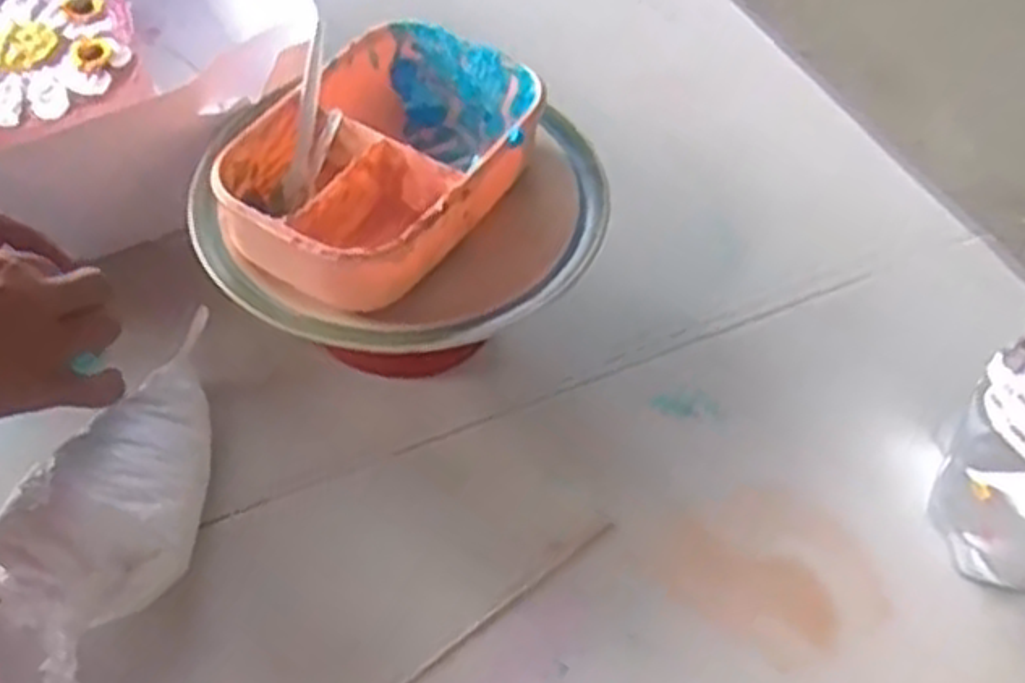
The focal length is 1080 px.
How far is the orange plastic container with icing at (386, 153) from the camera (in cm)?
68.8
